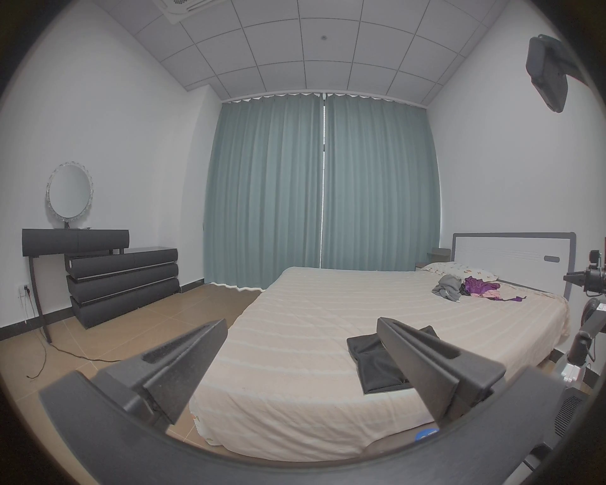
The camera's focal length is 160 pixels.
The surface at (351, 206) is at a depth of 192.2 cm.
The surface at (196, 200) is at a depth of 190.5 cm.
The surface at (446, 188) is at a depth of 166.7 cm.
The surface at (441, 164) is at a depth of 171.8 cm.
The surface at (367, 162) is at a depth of 188.6 cm.
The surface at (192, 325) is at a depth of 109.7 cm.
